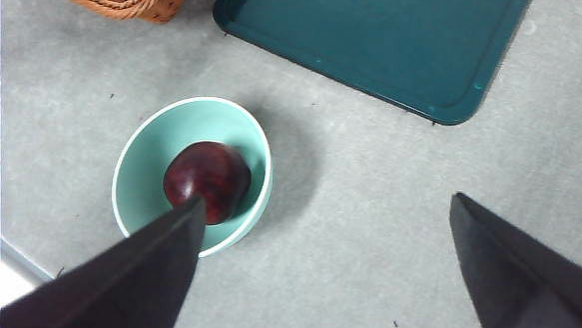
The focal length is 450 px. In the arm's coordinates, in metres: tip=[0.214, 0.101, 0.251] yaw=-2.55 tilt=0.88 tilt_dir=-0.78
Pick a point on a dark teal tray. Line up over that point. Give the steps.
Dark teal tray: at (374, 7)
Going straight down, the gripper lands at: (397, 288)
Error right in the image ~ -0.004 m
Error up in the image ~ 0.238 m
Image right, in the arm's axes = (cos(yaw), sin(yaw)) = (cos(-2.55), sin(-2.55)) = (-0.830, -0.558)
Image up, in the arm's axes = (-sin(yaw), cos(yaw)) = (0.558, -0.830)
Move = error right * image right + error up * image up = -0.004 * (-0.830, -0.558) + 0.238 * (0.558, -0.830) = (0.136, -0.195) m
Target = tip + move = (0.214, 0.101) + (0.136, -0.195) = (0.350, -0.094) m
Distance to move = sqrt(0.136**2 + (-0.195)**2) = 0.238 m
Lined up already (within 0.02 m)? 0.238 >= 0.02, so no
